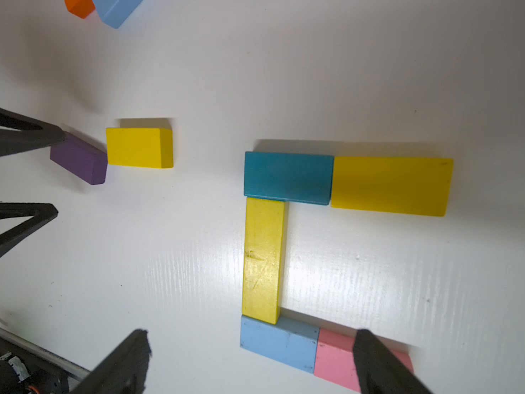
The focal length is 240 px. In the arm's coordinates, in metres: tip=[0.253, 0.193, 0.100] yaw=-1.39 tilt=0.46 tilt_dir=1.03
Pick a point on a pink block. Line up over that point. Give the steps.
Pink block: at (336, 369)
Spot straight below the gripper: (291, 262)
Gap right in the image: about 0.036 m
Gap up in the image: about -0.064 m
Image right, in the arm's axes = (cos(yaw), sin(yaw)) = (cos(-1.39), sin(-1.39)) = (0.180, -0.984)
Image up, in the arm's axes = (-sin(yaw), cos(yaw)) = (0.984, 0.180)
Move = gap right * image right + gap up * image up = 0.036 * (0.180, -0.984) + (-0.064) * (0.984, 0.180) = (-0.056, -0.047) m
New position = tip + move = (0.253, 0.193) + (-0.056, -0.047) = (0.197, 0.146) m
Distance to move = sqrt((-0.056)^2 + (-0.047)^2) = 0.073 m
Lined up already (within 0.02 m)? 0.073 >= 0.02, so no
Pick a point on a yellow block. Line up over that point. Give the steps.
Yellow block: at (390, 184)
Spot straight below the gripper: (291, 262)
Gap right in the image: about 0.058 m
Gap up in the image: about 0.058 m
Image right, in the arm's axes = (cos(yaw), sin(yaw)) = (cos(-1.39), sin(-1.39)) = (0.180, -0.984)
Image up, in the arm's axes = (-sin(yaw), cos(yaw)) = (0.984, 0.180)
Move = gap right * image right + gap up * image up = 0.058 * (0.180, -0.984) + 0.058 * (0.984, 0.180) = (0.068, -0.047) m
New position = tip + move = (0.253, 0.193) + (0.068, -0.047) = (0.321, 0.146) m
Distance to move = sqrt(0.068^2 + (-0.047)^2) = 0.083 m
Lined up already (within 0.02 m)? 0.083 >= 0.02, so no
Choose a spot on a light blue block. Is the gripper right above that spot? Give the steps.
Light blue block: at (286, 342)
Spot straight below the gripper: (291, 262)
Gap right in the image: about 0.000 m
Gap up in the image: about -0.054 m
Image right, in the arm's axes = (cos(yaw), sin(yaw)) = (cos(-1.39), sin(-1.39)) = (0.180, -0.984)
Image up, in the arm's axes = (-sin(yaw), cos(yaw)) = (0.984, 0.180)
Move = gap right * image right + gap up * image up = 0.000 * (0.180, -0.984) + (-0.054) * (0.984, 0.180) = (-0.053, -0.010) m
New position = tip + move = (0.253, 0.193) + (-0.053, -0.010) = (0.200, 0.183) m
Distance to move = sqrt((-0.053)^2 + (-0.010)^2) = 0.054 m
Lined up (within 0.02 m)? 0.054 >= 0.02, so no
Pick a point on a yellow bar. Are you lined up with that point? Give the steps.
Yellow bar: at (136, 146)
Spot straight below the gripper: (291, 262)
Gap right in the image: about -0.127 m
Gap up in the image: about 0.082 m
Image right, in the arm's axes = (cos(yaw), sin(yaw)) = (cos(-1.39), sin(-1.39)) = (0.180, -0.984)
Image up, in the arm's axes = (-sin(yaw), cos(yaw)) = (0.984, 0.180)
Move = gap right * image right + gap up * image up = -0.127 * (0.180, -0.984) + 0.082 * (0.984, 0.180) = (0.058, 0.140) m
New position = tip + move = (0.253, 0.193) + (0.058, 0.140) = (0.311, 0.333) m
Distance to move = sqrt(0.058^2 + 0.140^2) = 0.152 m
Lined up (within 0.02 m)? 0.152 >= 0.02, so no
